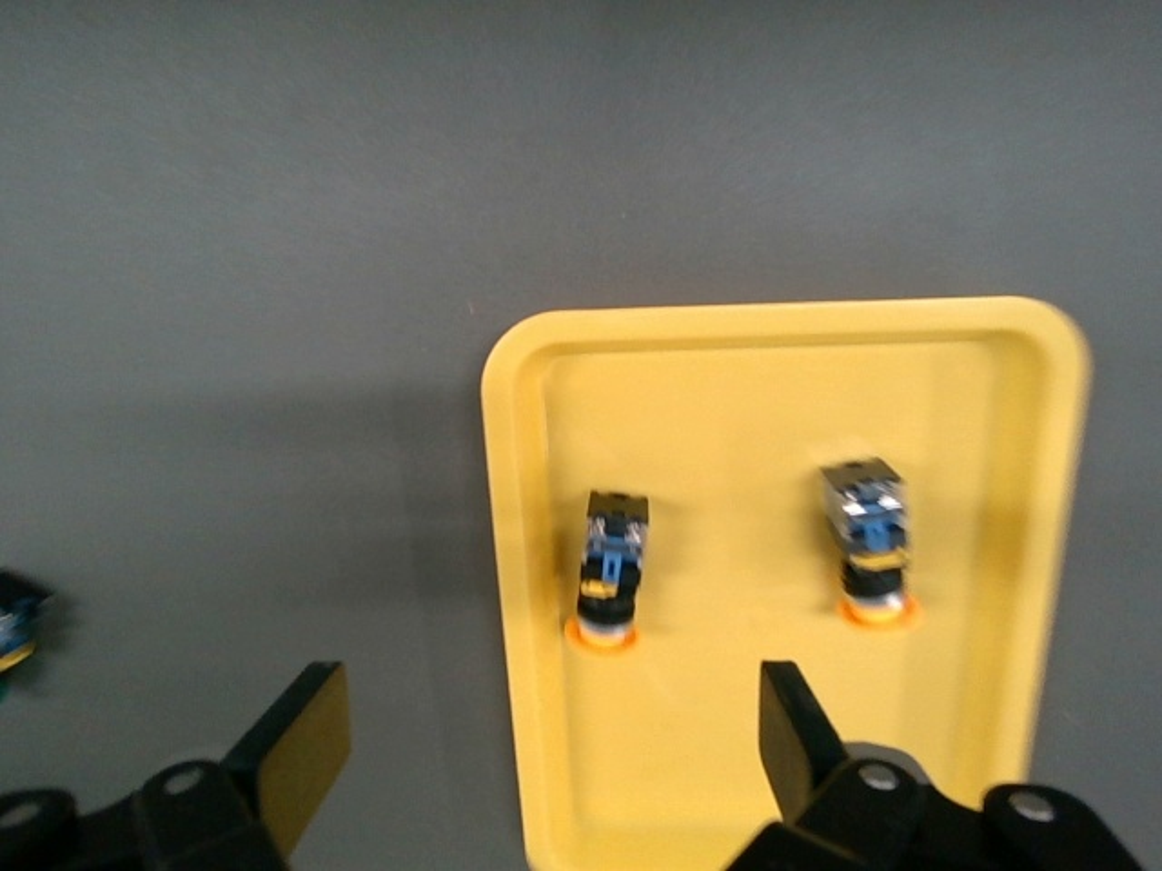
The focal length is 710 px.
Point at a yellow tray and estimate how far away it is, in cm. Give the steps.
Location: (709, 409)
Endpoints: (501, 595), (1058, 575)
Apparent span = sqrt((1058 - 501)^2 + (595 - 575)^2) = 557 px
Real span: about 26.9 cm
Distance from the camera = focal length * real span / apparent span = 710 * 26.9 / 557 = 34.3 cm
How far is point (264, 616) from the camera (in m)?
0.396
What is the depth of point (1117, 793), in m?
0.398
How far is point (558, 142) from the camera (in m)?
0.317
